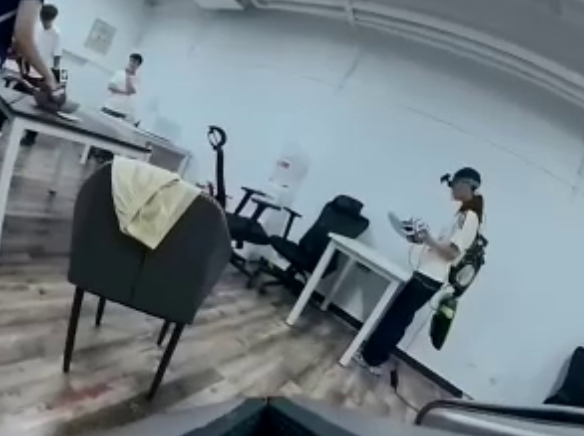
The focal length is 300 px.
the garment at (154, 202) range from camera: 61.6 centimeters.
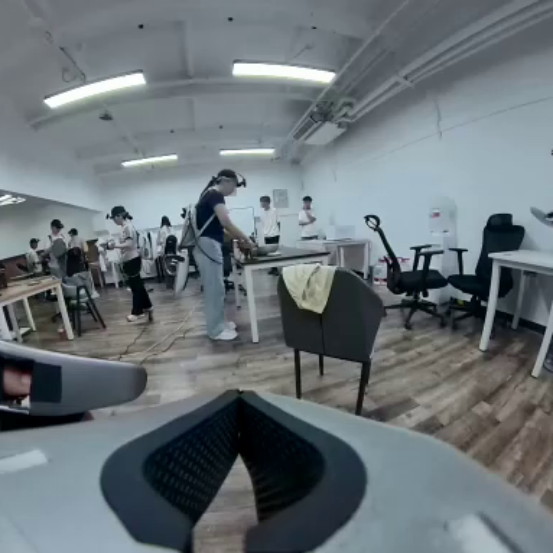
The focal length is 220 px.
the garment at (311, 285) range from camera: 73.4 centimeters.
